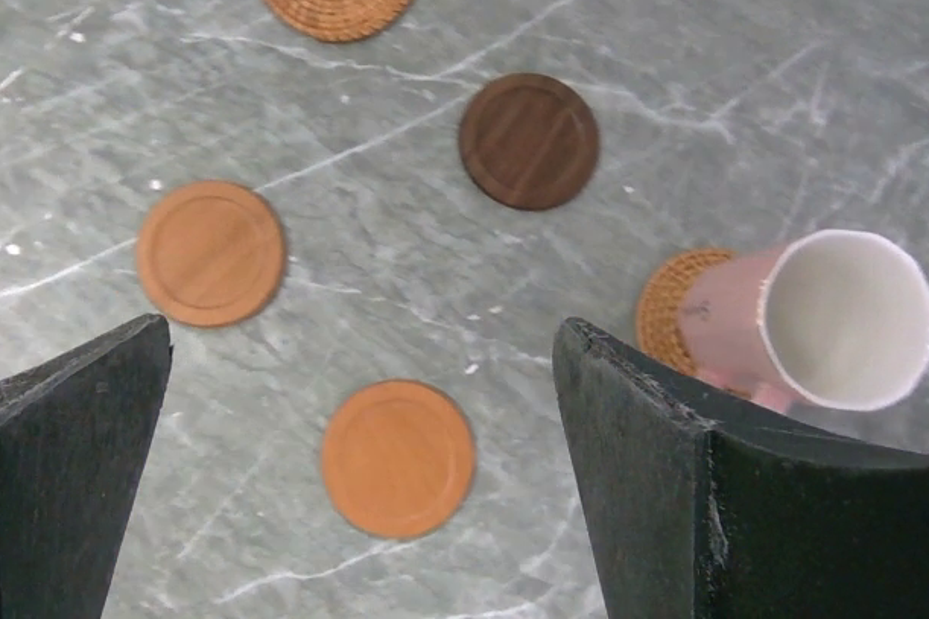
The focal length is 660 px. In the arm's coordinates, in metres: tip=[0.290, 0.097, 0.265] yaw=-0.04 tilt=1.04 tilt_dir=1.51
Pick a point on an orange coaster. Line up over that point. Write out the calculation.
Orange coaster: at (399, 452)
Where the gripper would land: (367, 352)
Gap right in the image ≈ 0.019 m
Gap up in the image ≈ -0.059 m
Image right, in the arm's axes = (cos(yaw), sin(yaw)) = (cos(-0.04), sin(-0.04)) = (0.999, -0.040)
Image up, in the arm's axes = (-sin(yaw), cos(yaw)) = (0.040, 0.999)
Move = gap right × image right + gap up × image up = 0.019 × (0.999, -0.040) + (-0.059) × (0.040, 0.999) = (0.017, -0.060) m
Target = tip + move = (0.290, 0.097) + (0.017, -0.060) = (0.307, 0.037) m
Length of the move = √(0.017² + (-0.060)²) = 0.062 m
Lined up already (within 0.02 m)? 0.062 ≥ 0.02, so no
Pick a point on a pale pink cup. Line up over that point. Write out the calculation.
Pale pink cup: at (811, 315)
Where the gripper would land: (367, 352)
Gap right in the image ≈ 0.247 m
Gap up in the image ≈ 0.018 m
Image right, in the arm's axes = (cos(yaw), sin(yaw)) = (cos(-0.04), sin(-0.04)) = (0.999, -0.040)
Image up, in the arm's axes = (-sin(yaw), cos(yaw)) = (0.040, 0.999)
Move = gap right × image right + gap up × image up = 0.247 × (0.999, -0.040) + 0.018 × (0.040, 0.999) = (0.247, 0.008) m
Target = tip + move = (0.290, 0.097) + (0.247, 0.008) = (0.537, 0.105) m
Length of the move = √(0.247² + 0.008²) = 0.247 m
Lined up already (within 0.02 m)? 0.247 ≥ 0.02, so no
